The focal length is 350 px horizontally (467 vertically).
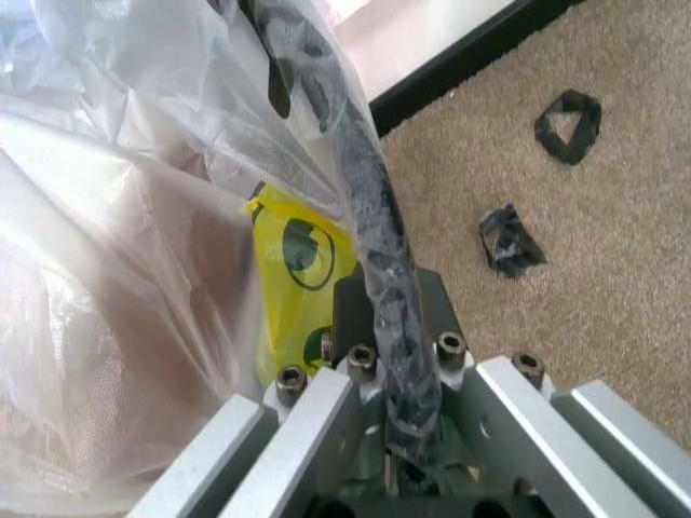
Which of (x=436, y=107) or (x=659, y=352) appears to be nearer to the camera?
(x=659, y=352)

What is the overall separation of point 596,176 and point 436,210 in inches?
6.50

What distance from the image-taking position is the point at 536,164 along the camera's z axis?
15.40 inches

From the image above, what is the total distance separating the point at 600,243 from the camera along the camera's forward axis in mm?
346

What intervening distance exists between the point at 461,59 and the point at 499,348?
0.860 ft

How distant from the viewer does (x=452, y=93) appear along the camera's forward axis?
0.452 meters

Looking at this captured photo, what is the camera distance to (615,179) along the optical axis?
1.161 ft

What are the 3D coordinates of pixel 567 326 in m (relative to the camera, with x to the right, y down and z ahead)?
(0.221, 0.047, 0.341)

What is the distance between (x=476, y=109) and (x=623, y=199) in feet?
0.567

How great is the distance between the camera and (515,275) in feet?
1.219

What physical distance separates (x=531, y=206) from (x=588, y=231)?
57mm

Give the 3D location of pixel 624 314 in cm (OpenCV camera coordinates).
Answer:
(26.4, 3.6, 32.4)

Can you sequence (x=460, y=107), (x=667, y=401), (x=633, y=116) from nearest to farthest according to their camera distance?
(x=667, y=401) < (x=633, y=116) < (x=460, y=107)

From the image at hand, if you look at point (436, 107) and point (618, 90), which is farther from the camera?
point (436, 107)

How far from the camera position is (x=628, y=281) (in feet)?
1.079

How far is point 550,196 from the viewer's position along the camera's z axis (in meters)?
0.377

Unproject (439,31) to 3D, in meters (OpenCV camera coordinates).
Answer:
(0.111, -0.198, 0.398)

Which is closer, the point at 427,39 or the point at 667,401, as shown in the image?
the point at 667,401

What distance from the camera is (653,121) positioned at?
35.2 centimetres

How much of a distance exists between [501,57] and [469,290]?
0.229 meters

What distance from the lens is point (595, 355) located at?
0.326 m

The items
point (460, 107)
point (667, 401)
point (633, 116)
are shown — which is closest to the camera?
point (667, 401)

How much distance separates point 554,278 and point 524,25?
23.1cm
